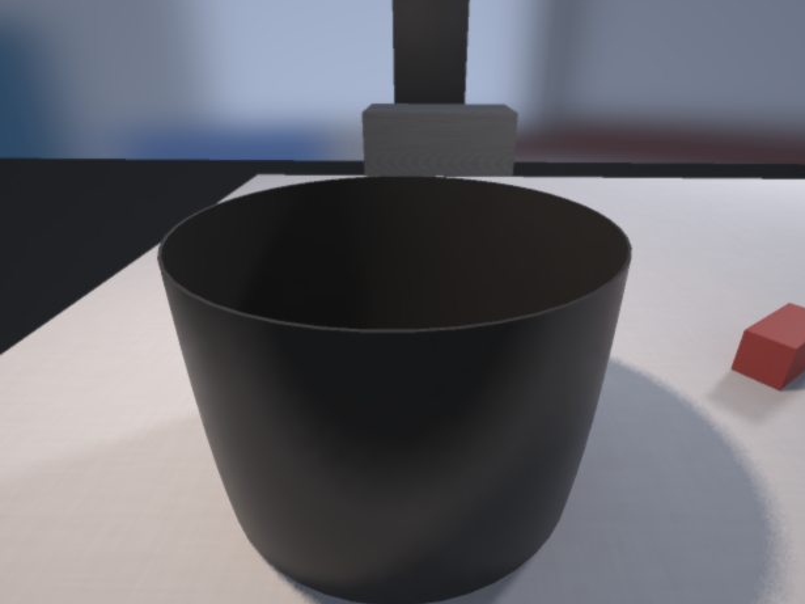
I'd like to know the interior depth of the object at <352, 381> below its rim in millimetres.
Approximately 164 millimeters.
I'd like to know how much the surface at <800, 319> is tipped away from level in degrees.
Approximately 0 degrees.
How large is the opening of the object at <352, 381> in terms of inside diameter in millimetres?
Approximately 255 millimeters.
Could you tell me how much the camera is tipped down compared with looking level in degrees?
Approximately 26 degrees.
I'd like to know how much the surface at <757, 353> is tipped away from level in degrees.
Approximately 90 degrees.
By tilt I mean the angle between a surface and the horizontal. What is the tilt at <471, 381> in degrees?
Approximately 90 degrees.
